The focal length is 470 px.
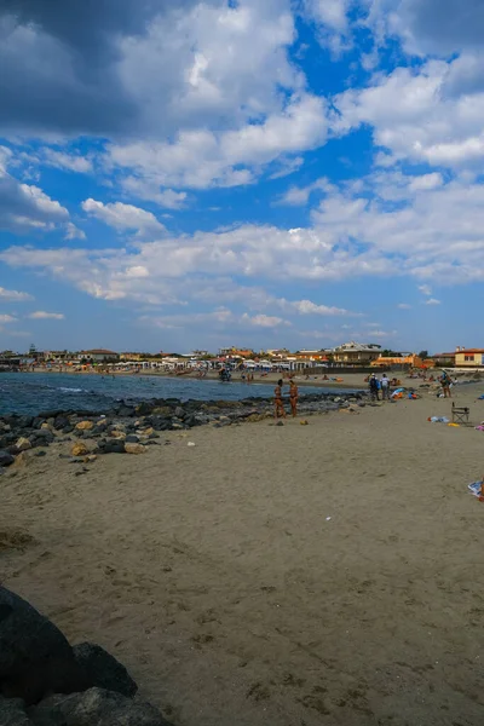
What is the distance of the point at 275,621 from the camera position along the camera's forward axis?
4148 millimetres

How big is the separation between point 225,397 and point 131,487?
3144 centimetres

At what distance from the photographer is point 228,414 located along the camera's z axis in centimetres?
2422

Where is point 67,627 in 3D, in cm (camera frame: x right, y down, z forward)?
(-147, 222, 392)

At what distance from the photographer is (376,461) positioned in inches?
408

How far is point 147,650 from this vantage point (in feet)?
12.0

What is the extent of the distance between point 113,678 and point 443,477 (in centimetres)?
753

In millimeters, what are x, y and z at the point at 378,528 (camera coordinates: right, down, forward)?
(1859, 2255, 6371)

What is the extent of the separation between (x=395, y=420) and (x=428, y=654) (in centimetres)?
1577

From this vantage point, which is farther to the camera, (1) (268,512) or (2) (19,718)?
(1) (268,512)

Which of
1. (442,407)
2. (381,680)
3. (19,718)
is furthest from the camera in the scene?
(442,407)

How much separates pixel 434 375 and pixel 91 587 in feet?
212

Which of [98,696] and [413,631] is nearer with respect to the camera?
[98,696]

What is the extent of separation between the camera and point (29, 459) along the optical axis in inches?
427

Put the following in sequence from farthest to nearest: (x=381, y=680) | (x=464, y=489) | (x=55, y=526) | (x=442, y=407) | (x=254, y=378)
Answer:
(x=254, y=378), (x=442, y=407), (x=464, y=489), (x=55, y=526), (x=381, y=680)

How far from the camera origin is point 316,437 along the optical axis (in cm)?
1414

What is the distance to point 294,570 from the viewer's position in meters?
5.17

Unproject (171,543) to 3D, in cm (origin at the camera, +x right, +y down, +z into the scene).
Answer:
(-90, 231, 595)

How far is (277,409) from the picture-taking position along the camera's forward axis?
774 inches

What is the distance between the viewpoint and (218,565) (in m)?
5.32

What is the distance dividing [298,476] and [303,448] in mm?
2945

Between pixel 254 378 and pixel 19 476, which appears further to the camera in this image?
pixel 254 378

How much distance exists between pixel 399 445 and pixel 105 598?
9.45m
